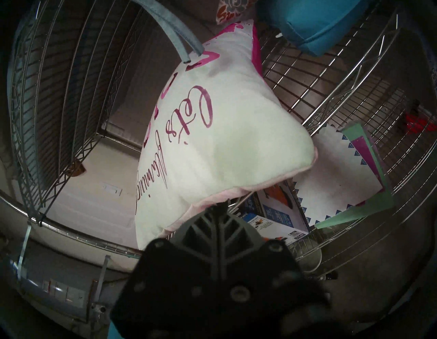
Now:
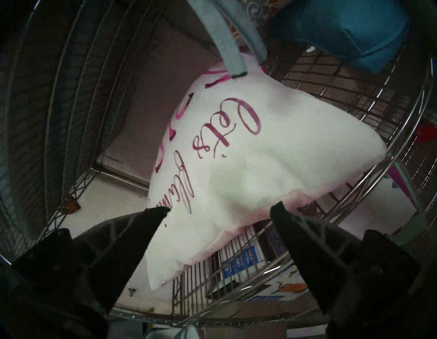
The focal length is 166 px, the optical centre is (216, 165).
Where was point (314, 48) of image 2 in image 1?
[281, 34]
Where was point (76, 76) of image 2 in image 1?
[88, 54]
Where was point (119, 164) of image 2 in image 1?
[121, 132]
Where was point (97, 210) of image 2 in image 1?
[100, 172]
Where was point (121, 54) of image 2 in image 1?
[125, 32]
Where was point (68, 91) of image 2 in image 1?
[81, 65]
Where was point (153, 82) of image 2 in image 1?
[153, 56]
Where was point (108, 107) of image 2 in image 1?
[112, 78]
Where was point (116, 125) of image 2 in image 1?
[119, 95]
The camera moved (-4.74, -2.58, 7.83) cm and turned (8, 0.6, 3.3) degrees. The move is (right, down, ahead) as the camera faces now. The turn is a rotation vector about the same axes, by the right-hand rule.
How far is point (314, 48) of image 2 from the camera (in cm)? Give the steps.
In image 1: (281, 34)
Lens distortion: too large to triangulate
Depth ≈ 22.6 cm
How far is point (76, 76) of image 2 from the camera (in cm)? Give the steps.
In image 1: (88, 54)
Lens distortion: too large to triangulate
Depth ≈ 23.6 cm
